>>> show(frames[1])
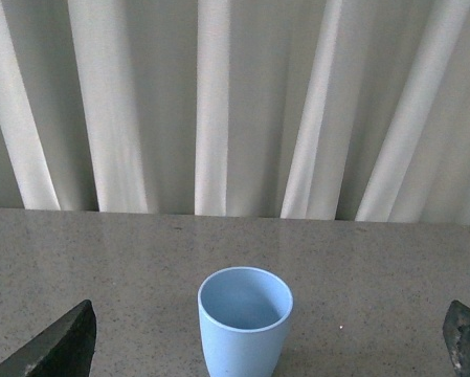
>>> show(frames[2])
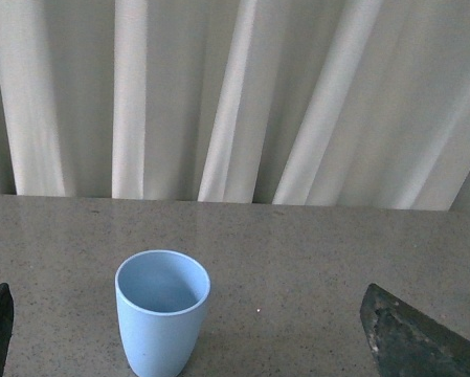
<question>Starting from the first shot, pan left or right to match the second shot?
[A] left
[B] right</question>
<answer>[B] right</answer>
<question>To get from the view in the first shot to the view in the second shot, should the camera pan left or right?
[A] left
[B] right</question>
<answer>[B] right</answer>
